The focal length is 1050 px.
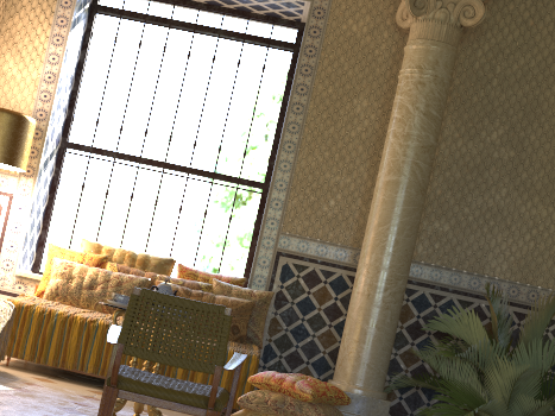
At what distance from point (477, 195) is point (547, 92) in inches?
57.7

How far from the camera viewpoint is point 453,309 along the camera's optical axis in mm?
12754

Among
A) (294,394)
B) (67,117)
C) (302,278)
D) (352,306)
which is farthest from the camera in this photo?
(67,117)

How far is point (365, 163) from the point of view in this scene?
12878mm

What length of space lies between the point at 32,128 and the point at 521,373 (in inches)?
235

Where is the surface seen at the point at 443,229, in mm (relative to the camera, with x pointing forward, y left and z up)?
(12826, -1953, -271)

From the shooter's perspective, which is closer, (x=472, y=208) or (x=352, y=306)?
(x=352, y=306)

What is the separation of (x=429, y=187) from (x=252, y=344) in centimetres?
286

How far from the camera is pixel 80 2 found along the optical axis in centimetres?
1317

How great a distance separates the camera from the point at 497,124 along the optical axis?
12969 mm

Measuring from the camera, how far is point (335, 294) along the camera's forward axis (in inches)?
501

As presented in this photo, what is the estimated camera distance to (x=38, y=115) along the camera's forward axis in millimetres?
12791

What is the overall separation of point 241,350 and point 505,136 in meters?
4.16

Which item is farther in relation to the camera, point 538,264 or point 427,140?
point 538,264

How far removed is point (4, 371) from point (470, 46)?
668 centimetres

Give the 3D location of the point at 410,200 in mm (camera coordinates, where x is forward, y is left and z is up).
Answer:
(11927, -1454, 77)

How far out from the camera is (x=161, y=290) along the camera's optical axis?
9.44 metres

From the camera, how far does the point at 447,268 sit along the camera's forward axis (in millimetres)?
12786

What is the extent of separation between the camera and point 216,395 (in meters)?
6.52

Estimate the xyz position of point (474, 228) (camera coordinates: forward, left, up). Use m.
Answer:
(12.85, -2.31, -0.26)

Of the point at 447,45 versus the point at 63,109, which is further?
the point at 63,109

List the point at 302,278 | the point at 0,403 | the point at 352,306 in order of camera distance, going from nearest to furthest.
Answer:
the point at 0,403 → the point at 352,306 → the point at 302,278

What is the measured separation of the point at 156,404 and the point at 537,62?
8211 millimetres
